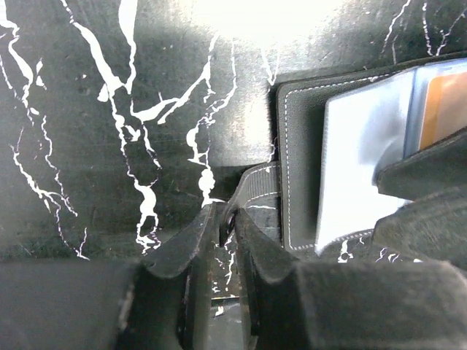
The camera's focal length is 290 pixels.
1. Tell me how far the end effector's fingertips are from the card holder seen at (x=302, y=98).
roughly 2.7 in
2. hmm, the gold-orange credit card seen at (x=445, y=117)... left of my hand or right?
right
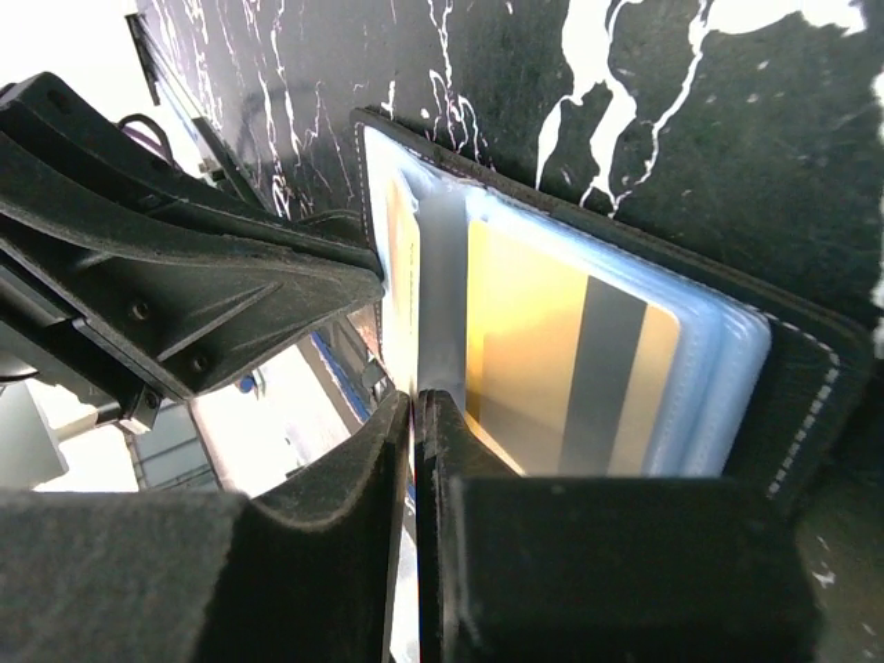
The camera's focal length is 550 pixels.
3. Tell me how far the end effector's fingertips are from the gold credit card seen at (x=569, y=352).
roughly 2.1 in
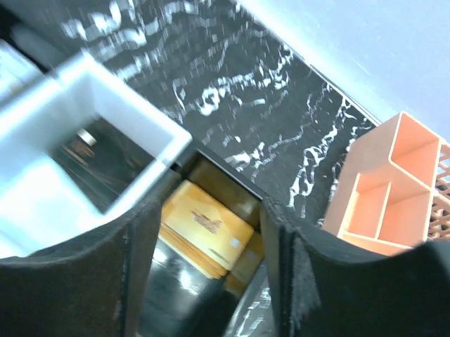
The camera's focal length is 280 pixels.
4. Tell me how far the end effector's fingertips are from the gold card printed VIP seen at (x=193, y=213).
roughly 5.8 in
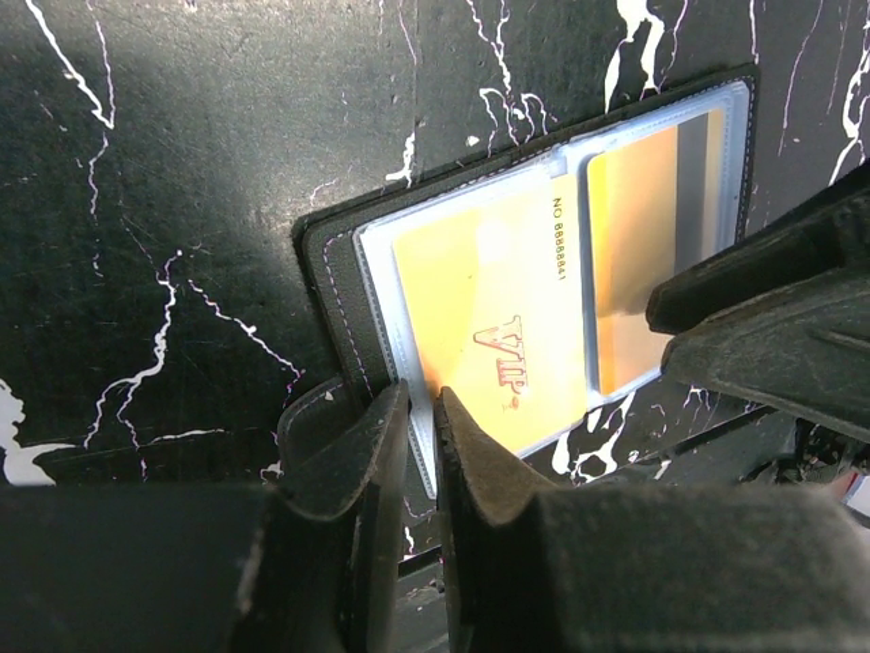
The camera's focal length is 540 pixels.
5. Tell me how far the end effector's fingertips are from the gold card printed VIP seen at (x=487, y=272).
roughly 1.6 in
